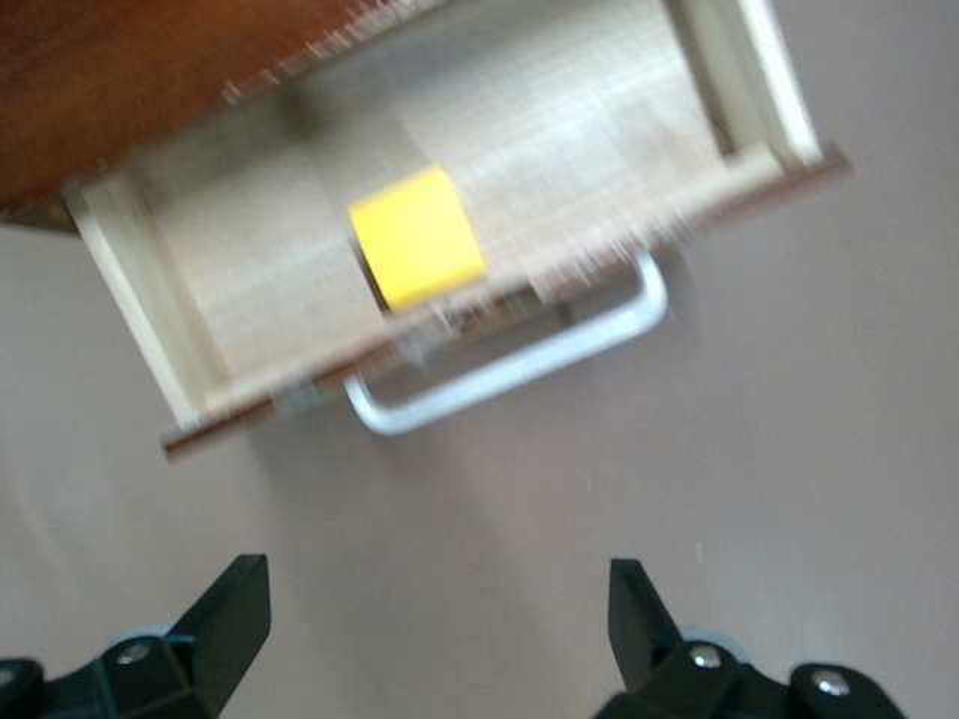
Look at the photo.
Find how much the drawer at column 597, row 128 is above or below the end effector axis, per the wrist camera.
=> Up by 16.5 cm.
Is the robot's tool lined up with the handle, allowing 5 cm of error?
=> No.
Determine if the drawer is positioned left of the end effector.
=> No.
What is the separation between the fingertips and the yellow block?
=> 15.9 cm.
find the forward offset of the drawer from the fingertips along the gripper's axis
=> 16.0 cm.
